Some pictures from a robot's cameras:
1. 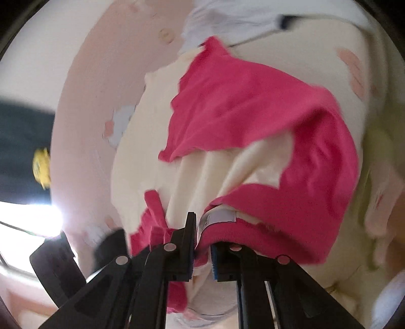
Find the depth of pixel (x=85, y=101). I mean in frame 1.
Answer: The camera depth at pixel (x=85, y=101) is 446 mm.
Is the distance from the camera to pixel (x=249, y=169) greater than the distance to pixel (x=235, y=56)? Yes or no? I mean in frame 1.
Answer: No.
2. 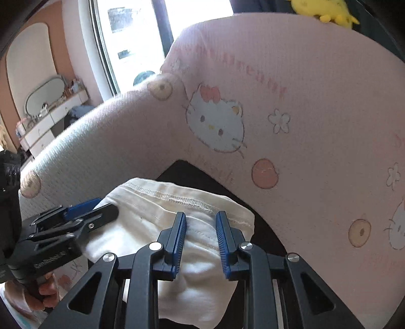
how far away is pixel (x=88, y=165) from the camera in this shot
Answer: Looking through the camera, pixel (x=88, y=165) is about 240 mm away.
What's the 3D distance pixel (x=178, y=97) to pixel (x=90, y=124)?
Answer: Measured point to point, pixel (x=178, y=97) and pixel (x=90, y=124) are 235 mm apart.
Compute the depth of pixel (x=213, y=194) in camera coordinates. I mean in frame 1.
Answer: The depth of pixel (x=213, y=194) is 172 mm.
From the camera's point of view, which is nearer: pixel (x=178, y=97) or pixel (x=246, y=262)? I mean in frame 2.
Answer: Checking pixel (x=178, y=97) against pixel (x=246, y=262), the one with less depth is pixel (x=246, y=262).
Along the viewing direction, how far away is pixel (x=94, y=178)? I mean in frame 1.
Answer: Measured from the camera, pixel (x=94, y=178) is 570 mm away.
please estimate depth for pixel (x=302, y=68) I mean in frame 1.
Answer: Pixel (x=302, y=68) has a depth from the camera of 109 mm.
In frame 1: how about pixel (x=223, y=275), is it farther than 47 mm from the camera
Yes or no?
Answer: Yes.
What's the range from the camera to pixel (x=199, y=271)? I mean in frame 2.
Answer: Seen from the camera, pixel (x=199, y=271) lies at a depth of 88 mm.
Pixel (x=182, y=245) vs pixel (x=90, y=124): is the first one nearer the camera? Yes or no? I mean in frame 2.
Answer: Yes.
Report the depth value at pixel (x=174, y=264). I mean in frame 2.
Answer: The camera sees pixel (x=174, y=264) at a depth of 69 mm.
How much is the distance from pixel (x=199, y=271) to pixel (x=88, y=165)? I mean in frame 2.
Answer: The actual distance between pixel (x=199, y=271) and pixel (x=88, y=165) is close to 274 mm.
